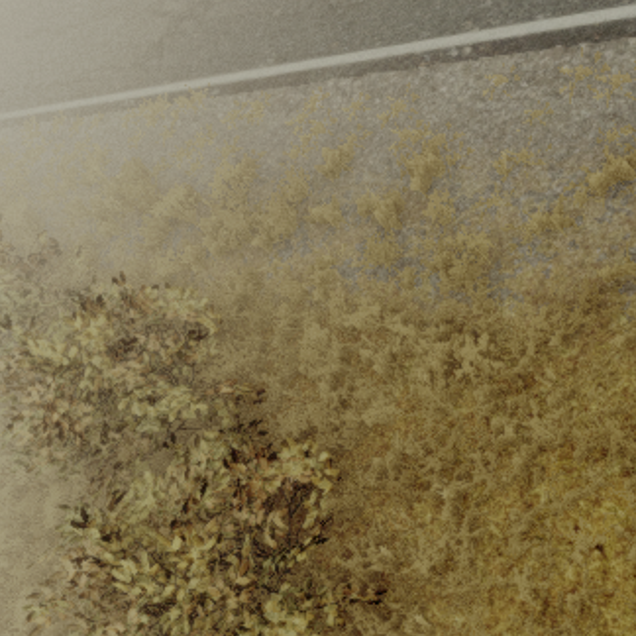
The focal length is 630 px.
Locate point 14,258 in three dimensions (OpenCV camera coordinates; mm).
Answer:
(-5620, -1013, 12257)

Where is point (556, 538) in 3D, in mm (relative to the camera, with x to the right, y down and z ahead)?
(2289, 2124, 5673)

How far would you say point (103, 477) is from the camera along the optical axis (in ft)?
23.3

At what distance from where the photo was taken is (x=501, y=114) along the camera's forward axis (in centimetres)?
823

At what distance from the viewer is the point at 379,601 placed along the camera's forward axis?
587cm

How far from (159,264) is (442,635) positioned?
6900 millimetres

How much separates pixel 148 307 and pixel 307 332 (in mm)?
1918

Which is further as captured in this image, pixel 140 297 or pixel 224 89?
pixel 224 89

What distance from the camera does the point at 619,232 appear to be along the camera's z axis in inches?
260

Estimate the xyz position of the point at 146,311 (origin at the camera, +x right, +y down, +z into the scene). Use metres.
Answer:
(-1.99, -0.03, 7.54)

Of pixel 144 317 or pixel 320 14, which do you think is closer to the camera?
pixel 144 317

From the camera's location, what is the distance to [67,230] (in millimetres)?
13022

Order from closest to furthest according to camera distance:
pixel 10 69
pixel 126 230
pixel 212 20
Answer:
pixel 126 230, pixel 212 20, pixel 10 69

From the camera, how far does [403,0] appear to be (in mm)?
9986

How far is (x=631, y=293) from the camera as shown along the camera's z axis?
6.28 meters

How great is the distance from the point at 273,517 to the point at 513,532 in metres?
2.29

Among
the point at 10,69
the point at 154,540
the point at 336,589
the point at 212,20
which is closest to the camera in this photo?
the point at 154,540

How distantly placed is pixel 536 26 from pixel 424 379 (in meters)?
4.83

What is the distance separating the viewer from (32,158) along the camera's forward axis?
15.1 m

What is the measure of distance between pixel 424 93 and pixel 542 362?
14.7 ft

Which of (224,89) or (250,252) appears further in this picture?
(224,89)

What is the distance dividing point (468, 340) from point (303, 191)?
3956mm

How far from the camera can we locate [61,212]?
13.4 metres
